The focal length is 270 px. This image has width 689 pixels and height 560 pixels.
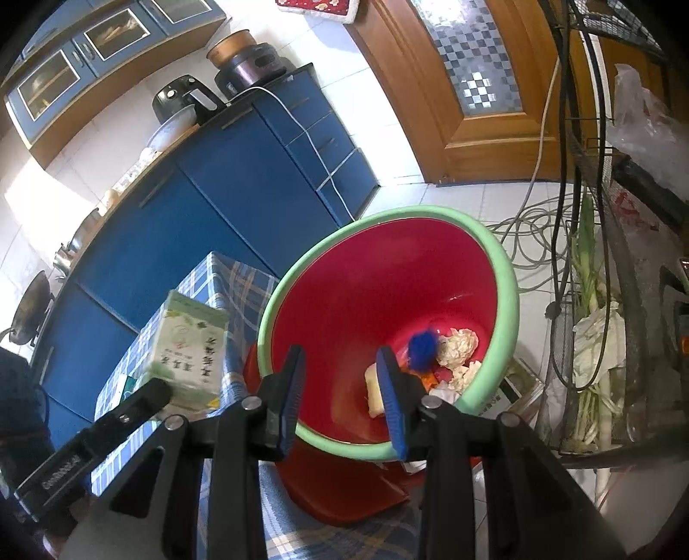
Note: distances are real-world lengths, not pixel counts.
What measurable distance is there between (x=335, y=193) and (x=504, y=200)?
74.8 cm

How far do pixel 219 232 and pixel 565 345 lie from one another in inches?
42.23

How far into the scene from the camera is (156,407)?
0.398ft

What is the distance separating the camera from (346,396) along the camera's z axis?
34.1 cm

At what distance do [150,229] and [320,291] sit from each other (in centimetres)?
63.4

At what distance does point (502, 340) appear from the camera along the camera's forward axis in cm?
13.6

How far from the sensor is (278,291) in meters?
0.30

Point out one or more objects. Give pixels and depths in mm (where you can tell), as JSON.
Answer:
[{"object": "blue fuzzy scrap", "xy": [422, 349], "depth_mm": 372}, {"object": "pale yellow block", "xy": [373, 392]}, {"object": "bin", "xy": [504, 276], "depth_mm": 154}]

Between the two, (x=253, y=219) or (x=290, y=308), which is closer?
(x=290, y=308)

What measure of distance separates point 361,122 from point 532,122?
0.79 m

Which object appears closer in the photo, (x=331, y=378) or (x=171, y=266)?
(x=331, y=378)

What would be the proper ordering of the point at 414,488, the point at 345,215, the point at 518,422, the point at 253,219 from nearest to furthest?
the point at 518,422
the point at 414,488
the point at 253,219
the point at 345,215

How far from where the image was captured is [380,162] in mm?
1263

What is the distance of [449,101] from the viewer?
766mm

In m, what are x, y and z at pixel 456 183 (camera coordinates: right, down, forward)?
(0.537, -0.470, 1.085)

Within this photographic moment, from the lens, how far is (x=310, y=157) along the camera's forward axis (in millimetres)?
1031

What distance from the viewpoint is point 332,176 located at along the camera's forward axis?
3.727 feet

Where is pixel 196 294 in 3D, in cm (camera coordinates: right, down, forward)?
(-23.6, 1.5, 38.4)
